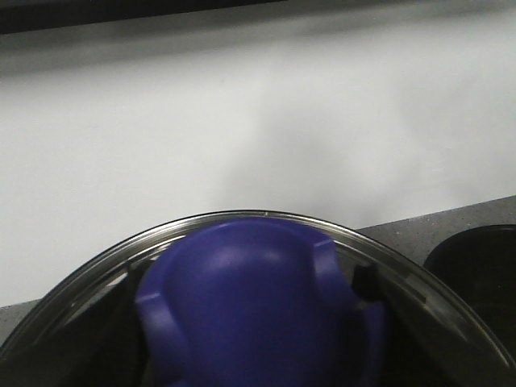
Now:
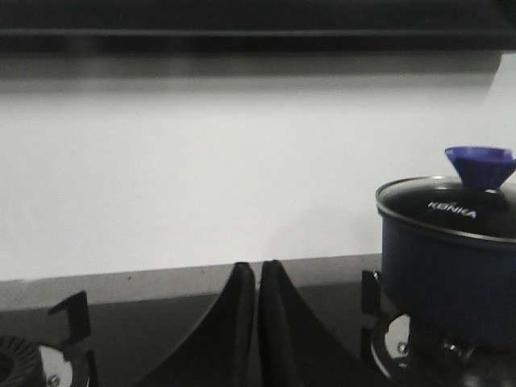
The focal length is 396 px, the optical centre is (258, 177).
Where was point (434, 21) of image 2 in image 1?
out of view
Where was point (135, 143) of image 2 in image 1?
[60, 146]
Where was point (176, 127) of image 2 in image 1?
[116, 118]
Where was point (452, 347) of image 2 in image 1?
out of view
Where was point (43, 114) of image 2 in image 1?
out of view
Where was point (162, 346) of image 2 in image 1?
out of view
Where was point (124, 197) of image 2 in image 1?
[63, 211]
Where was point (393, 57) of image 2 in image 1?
out of view
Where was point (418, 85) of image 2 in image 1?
[458, 18]
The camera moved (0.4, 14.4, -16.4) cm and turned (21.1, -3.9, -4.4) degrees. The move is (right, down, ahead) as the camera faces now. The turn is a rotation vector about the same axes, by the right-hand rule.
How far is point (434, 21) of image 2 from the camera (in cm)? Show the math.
In image 1: out of view, so can't triangulate
Depth by eye ≈ 51.5 cm
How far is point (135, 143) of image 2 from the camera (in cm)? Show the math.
In image 1: (60, 146)
Lens distortion: small
Corrected for the turn = (60, 146) rotated by (-21.1, 3.9, 4.4) degrees = (84, 279)
Disparity in y = 279 - 143 = 136 px
Pixels from centre = 279 - 177 = 102 px
Depth = (focal length * move down - pixels from centre * move ahead) / disparity = (396 * 14.4 - 102 * (-16.4)) / 136 = (5702.4 - (-1672.8)) / 136 = 7375.2 / 136 = 54.2 cm
